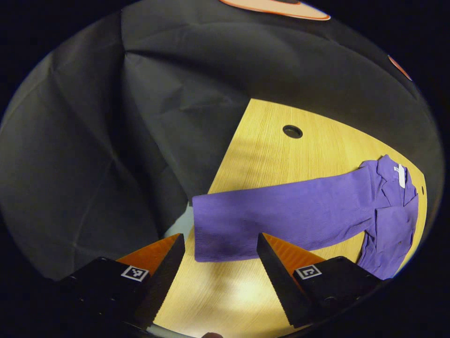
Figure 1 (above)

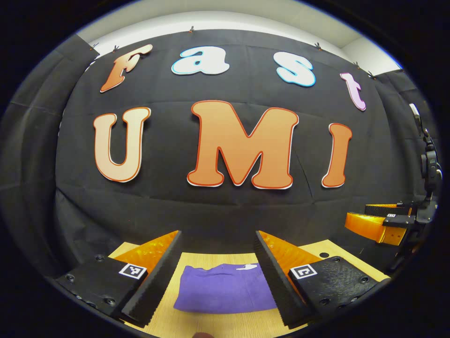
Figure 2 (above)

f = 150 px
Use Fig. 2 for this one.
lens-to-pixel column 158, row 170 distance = 49.4 cm
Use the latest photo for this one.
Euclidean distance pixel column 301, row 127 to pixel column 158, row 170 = 54.5 cm
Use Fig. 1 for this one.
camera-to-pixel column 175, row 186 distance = 81.2 cm
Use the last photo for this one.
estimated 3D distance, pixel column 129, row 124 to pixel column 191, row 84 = 29.0 cm
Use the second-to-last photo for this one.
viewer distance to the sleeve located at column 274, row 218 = 22.3 cm
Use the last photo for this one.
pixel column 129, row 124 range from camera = 46.2 cm
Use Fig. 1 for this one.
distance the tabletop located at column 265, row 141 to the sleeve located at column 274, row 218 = 20.3 cm
